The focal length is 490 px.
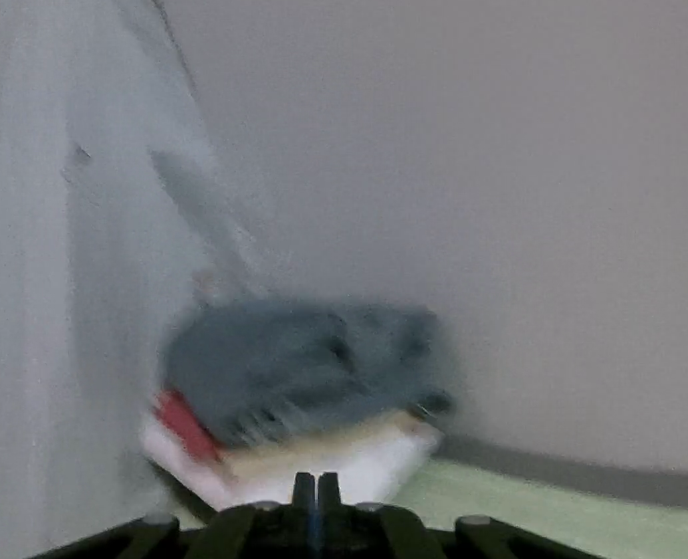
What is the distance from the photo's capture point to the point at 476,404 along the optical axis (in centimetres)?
50.3

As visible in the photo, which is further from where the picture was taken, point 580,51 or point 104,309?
point 104,309

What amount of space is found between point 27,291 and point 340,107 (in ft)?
1.274

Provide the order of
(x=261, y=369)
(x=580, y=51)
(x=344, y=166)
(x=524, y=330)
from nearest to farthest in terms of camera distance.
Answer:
(x=580, y=51), (x=261, y=369), (x=524, y=330), (x=344, y=166)

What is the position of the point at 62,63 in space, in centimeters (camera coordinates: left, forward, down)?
(34.3, 50.9, -28.8)

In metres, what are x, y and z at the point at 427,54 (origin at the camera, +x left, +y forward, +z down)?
(-0.071, 0.387, -0.193)

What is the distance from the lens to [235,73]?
55.2 cm

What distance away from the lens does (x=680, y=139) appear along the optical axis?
0.902 ft

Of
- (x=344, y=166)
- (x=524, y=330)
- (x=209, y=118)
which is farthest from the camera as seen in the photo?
(x=209, y=118)

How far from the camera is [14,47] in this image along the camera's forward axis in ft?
1.488

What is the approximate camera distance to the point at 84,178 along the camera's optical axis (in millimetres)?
533

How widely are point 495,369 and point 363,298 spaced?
0.168 m

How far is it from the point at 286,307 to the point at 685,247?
1.135 ft

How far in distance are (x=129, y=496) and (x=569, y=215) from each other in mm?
599

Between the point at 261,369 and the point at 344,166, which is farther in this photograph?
the point at 344,166

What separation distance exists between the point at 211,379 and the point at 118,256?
0.272 m

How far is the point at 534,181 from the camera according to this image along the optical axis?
0.375m

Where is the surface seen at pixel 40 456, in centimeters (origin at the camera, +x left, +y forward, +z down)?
(34.8, 46.2, 19.0)

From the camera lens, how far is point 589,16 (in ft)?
0.924

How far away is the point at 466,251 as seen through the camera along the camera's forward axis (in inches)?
17.64

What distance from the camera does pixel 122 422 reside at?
0.558 metres

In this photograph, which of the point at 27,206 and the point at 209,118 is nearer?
the point at 27,206

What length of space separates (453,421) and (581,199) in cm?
29.5
